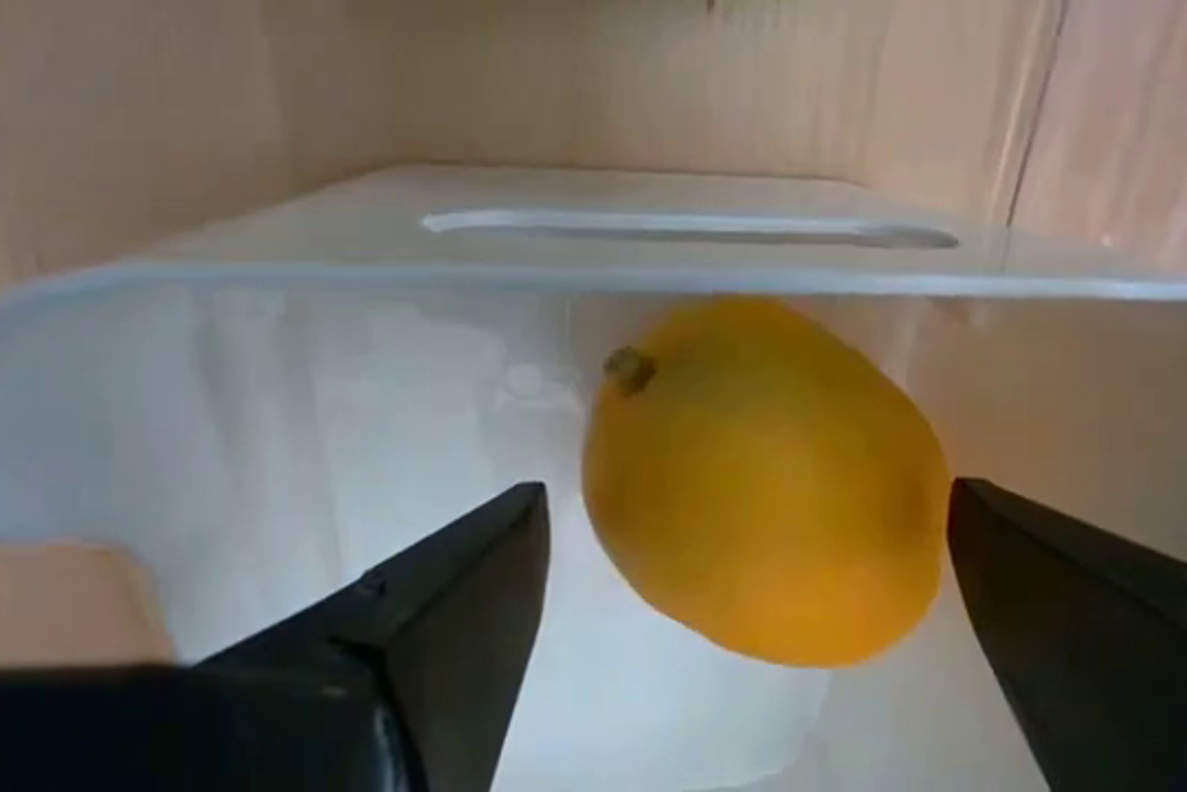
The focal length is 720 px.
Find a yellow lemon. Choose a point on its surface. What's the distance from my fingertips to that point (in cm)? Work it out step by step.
Where the fingertips would meet: at (744, 520), depth: about 10.9 cm
Yellow lemon: at (768, 511), depth: about 10.2 cm
Forward = object depth - fingertip depth = 10.2 - 10.9 = -0.7 cm
Right of the fingertips: about 0.3 cm
Down from the fingertips: about -0.2 cm
Straight-line distance = sqrt(forward^2 + right^2 + down^2) = sqrt((-0.7)^2 + 0.3^2 + (-0.2)^2) = 0.8 cm
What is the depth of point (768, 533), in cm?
10.2
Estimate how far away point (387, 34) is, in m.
0.115
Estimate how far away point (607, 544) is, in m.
0.115
